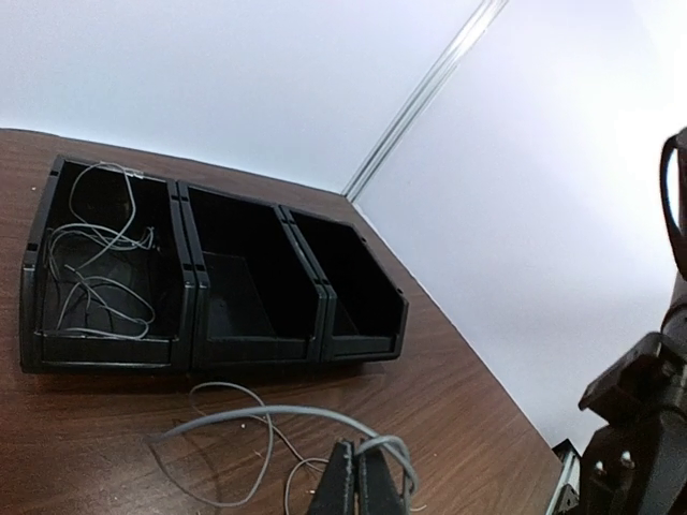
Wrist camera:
> which one closer to camera, the surface at (98, 101) or the surface at (582, 217)?
The surface at (98, 101)
> which one closer to camera, the surface at (204, 362) or the surface at (336, 71)?
The surface at (204, 362)
> which one closer to camera, the surface at (81, 23) or the surface at (273, 61)?
The surface at (81, 23)
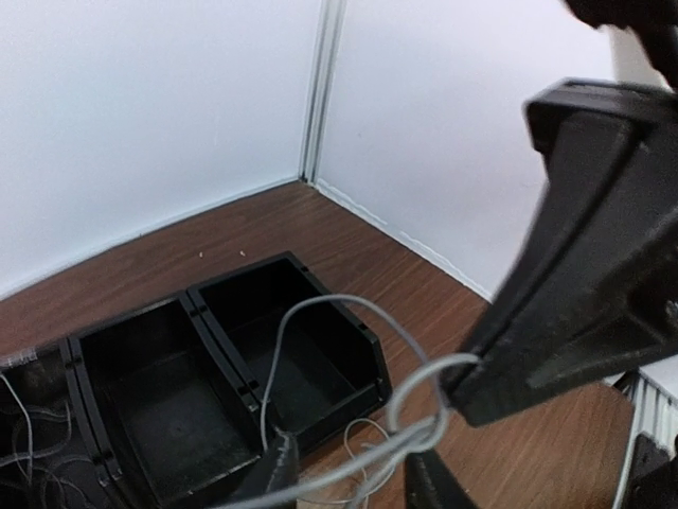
> which one closer to camera, the surface at (88, 477) or the surface at (467, 308)?
The surface at (88, 477)
> which one closer to camera, the surface at (402, 68) or the surface at (103, 442)?
The surface at (103, 442)
> which one closer to camera, the surface at (211, 420) or the surface at (317, 343)?
The surface at (211, 420)
